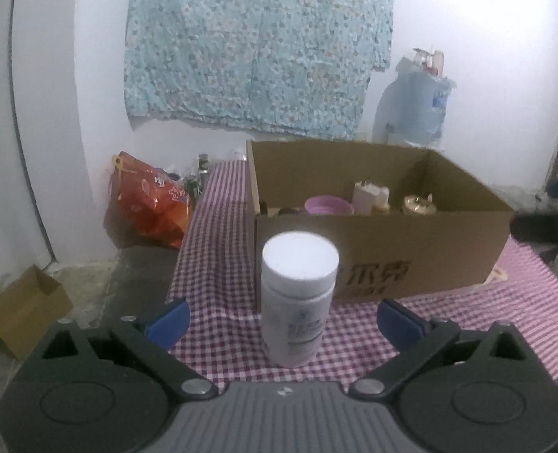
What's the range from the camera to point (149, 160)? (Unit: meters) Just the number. 1.651
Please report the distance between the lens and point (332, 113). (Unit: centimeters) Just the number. 156.4
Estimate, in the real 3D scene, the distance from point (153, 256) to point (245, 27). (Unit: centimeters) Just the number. 120.9
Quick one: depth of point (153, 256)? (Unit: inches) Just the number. 46.6
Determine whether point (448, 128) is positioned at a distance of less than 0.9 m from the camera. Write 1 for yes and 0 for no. 0
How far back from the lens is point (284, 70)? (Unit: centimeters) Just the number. 140.8
